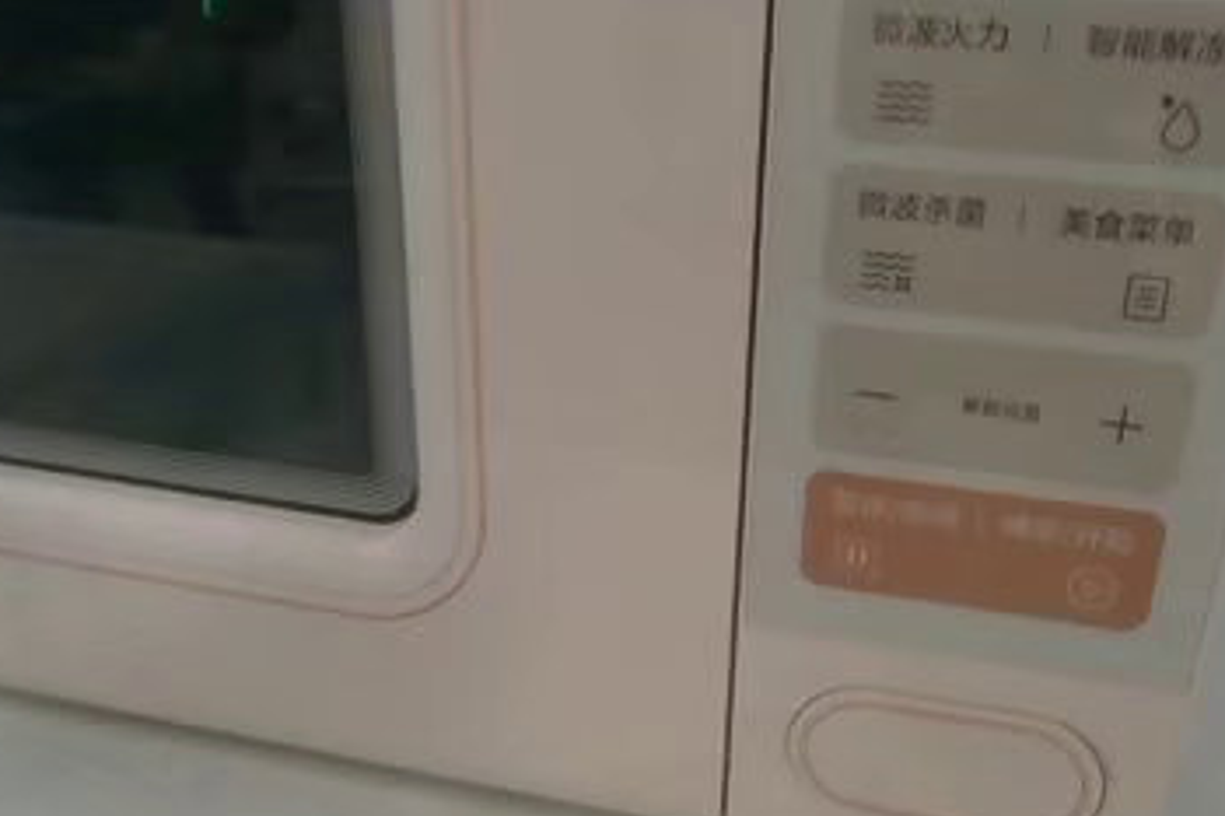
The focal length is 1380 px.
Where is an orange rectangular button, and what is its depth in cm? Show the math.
Location: (985, 551)
Opposite edges: (804, 522), (1157, 575)
Span in the image = √((1157 − 804)² + (575 − 522)²) = 357 px
Real span ≈ 5.9 cm
Distance from the camera = focal length × real span ÷ span in the image = 1380 × 5.9 ÷ 357 = 22.8 cm
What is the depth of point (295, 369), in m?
0.265
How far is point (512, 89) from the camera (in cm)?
22.2
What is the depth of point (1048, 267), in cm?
21.0
